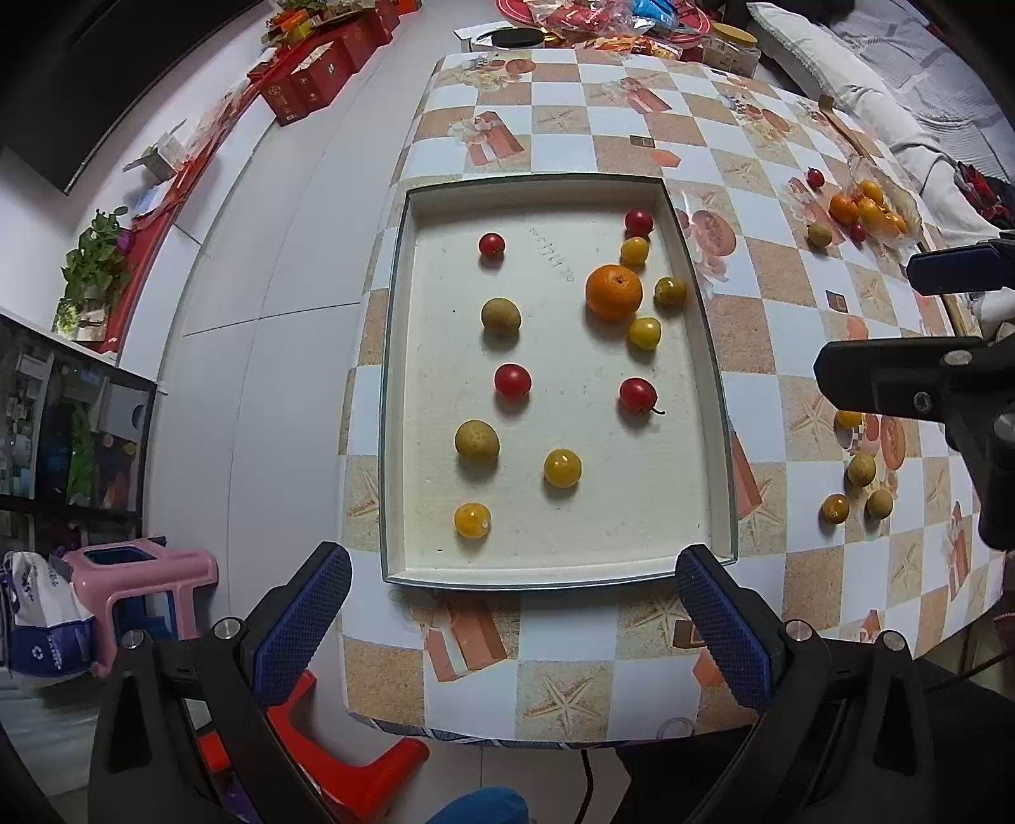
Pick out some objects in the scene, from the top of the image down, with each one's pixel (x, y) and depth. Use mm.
red cherry tomato: [637, 222], 260 mm
red cherry tomato: [491, 244], 266 mm
yellow cherry tomato: [634, 251], 255 mm
yellow cherry tomato: [668, 291], 247 mm
brown round fruit: [500, 315], 244 mm
yellow cherry tomato: [644, 333], 240 mm
red cherry tomato: [512, 380], 240 mm
red cherry tomato: [637, 395], 232 mm
brown round fruit: [474, 440], 227 mm
white shallow box: [525, 444], 249 mm
yellow cherry tomato: [562, 468], 228 mm
yellow cherry tomato: [472, 520], 227 mm

